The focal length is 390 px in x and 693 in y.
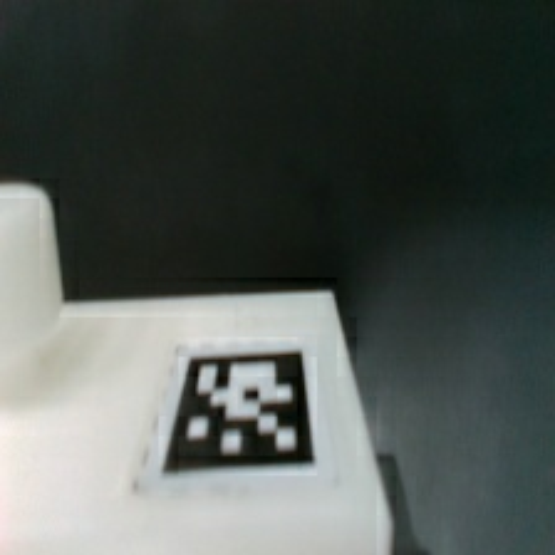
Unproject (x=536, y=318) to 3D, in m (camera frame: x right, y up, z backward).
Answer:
(0.065, -0.007, -0.101)

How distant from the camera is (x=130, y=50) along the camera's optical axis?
94mm

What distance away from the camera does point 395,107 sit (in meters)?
0.09

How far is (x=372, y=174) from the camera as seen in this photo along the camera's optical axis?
9.7 centimetres

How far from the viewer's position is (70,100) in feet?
0.31

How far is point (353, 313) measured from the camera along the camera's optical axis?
4.01 inches

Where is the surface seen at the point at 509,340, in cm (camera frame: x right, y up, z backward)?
(5.9, -1.0, -10.2)

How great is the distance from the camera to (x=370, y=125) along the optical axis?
9.5 cm

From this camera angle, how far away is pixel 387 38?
92 millimetres

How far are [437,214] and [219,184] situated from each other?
54 millimetres

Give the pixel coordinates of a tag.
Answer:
(244,410)

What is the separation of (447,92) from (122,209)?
0.266 ft

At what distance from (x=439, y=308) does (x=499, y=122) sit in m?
0.03

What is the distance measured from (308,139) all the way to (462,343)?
5.0 centimetres

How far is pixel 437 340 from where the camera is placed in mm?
102
